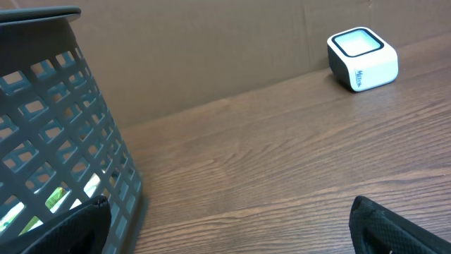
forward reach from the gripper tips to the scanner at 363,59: 36.4 cm
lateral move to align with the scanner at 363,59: 25.3 cm right
